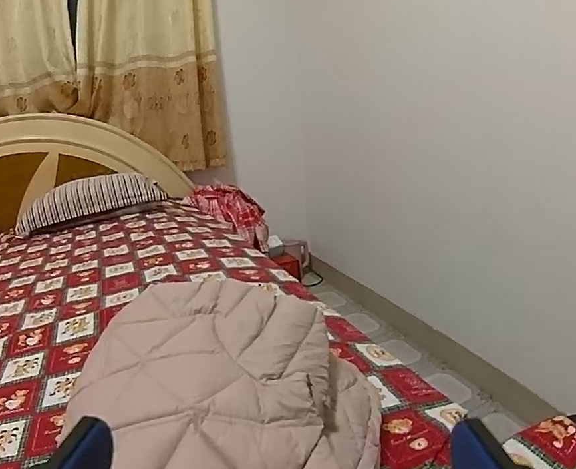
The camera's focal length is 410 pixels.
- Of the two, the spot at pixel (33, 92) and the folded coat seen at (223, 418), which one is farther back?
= spot at pixel (33, 92)
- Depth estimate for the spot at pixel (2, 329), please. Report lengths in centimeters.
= 65.4
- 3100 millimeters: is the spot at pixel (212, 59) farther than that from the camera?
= no
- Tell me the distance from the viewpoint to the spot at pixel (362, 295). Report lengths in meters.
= 1.953
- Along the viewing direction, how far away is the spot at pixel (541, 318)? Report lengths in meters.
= 1.039
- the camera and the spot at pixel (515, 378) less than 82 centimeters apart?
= no
